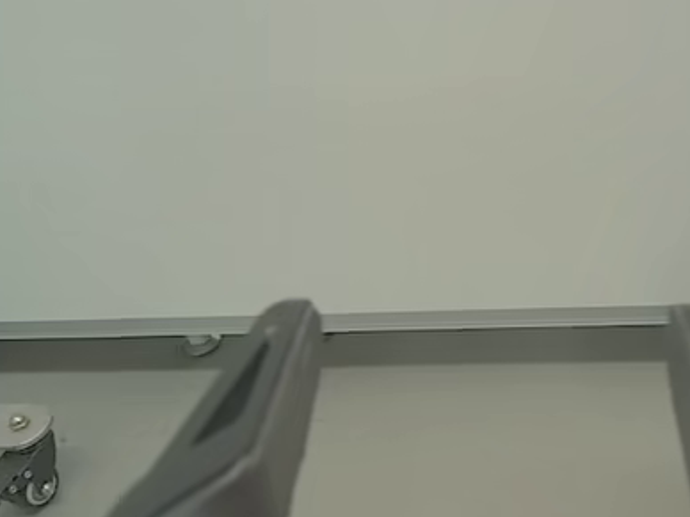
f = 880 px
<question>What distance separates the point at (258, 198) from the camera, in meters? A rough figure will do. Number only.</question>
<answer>0.70</answer>
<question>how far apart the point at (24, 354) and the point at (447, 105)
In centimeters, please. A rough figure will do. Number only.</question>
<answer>54</answer>
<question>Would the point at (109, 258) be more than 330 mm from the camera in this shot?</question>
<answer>yep</answer>
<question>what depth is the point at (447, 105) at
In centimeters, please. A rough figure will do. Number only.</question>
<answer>62</answer>
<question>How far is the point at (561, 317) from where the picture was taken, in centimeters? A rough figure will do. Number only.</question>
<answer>71</answer>
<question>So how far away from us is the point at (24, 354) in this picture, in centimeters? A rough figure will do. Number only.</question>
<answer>93</answer>
